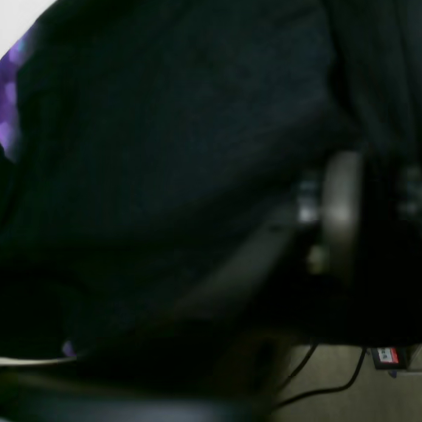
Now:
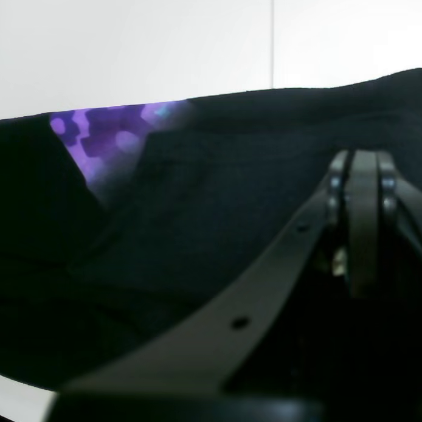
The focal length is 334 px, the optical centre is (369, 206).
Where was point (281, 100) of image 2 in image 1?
out of view
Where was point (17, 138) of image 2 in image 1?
out of view
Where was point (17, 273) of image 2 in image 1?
out of view
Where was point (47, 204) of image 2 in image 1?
out of view
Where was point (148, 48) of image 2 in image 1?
out of view
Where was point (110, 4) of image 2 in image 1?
out of view
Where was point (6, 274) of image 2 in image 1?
out of view
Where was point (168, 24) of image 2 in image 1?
out of view
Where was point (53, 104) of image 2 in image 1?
out of view
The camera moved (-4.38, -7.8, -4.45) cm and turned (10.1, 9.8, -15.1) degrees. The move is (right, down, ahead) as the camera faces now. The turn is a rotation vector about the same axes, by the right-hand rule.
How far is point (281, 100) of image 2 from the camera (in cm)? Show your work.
In image 1: out of view, so can't triangulate
Estimated depth ~ 18.1 cm
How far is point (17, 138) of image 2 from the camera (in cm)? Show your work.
In image 1: out of view, so can't triangulate
Estimated depth ~ 18.8 cm
